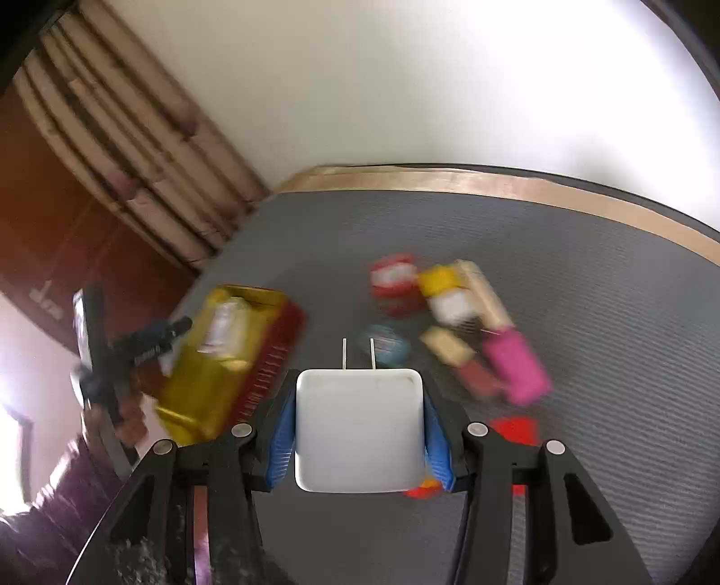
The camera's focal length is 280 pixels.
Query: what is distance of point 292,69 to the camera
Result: 36 cm.
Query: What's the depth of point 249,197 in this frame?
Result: 90 cm.
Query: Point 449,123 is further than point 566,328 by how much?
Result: 14 cm.
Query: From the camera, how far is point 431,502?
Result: 20 cm.
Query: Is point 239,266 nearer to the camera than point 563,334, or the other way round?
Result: Point 563,334.
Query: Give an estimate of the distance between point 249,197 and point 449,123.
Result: 78 cm.
